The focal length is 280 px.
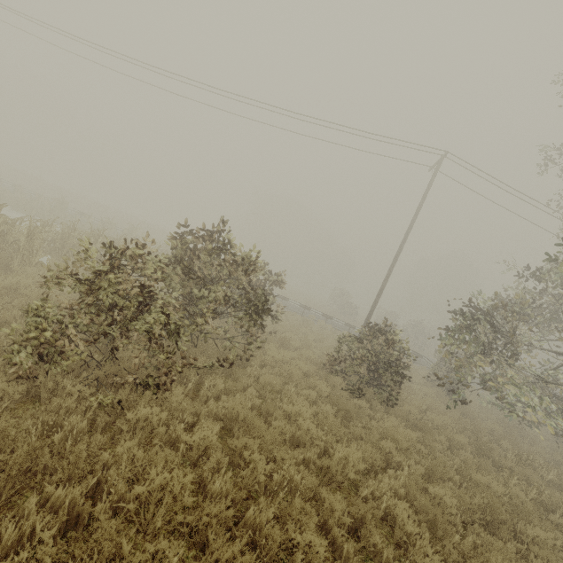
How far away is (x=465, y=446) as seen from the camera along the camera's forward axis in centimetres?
959

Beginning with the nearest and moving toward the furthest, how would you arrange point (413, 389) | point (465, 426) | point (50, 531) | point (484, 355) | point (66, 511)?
point (50, 531) → point (66, 511) → point (484, 355) → point (465, 426) → point (413, 389)

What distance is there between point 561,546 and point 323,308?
1101 inches

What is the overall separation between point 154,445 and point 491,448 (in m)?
10.6

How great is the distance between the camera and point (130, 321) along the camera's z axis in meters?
5.08

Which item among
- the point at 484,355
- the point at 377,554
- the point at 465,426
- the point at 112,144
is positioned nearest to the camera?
the point at 377,554

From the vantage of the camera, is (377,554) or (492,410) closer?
(377,554)

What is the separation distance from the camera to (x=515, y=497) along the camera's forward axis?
699 centimetres

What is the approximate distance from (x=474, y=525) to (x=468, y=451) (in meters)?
3.32

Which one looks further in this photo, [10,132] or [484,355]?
[10,132]

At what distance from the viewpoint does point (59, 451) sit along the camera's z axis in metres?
3.84

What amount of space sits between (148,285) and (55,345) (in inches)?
65.1

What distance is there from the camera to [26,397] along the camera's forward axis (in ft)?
14.6

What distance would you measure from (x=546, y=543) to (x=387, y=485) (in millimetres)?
3402

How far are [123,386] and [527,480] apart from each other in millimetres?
11303

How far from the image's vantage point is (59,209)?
20560 mm

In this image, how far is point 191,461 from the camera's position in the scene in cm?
454

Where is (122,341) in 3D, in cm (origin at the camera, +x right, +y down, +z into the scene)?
(-281, 107, 502)

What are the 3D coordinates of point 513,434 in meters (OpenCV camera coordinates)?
(9.43, 6.23, 11.50)

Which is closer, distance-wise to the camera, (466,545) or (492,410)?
(466,545)

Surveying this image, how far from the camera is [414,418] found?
9807 millimetres
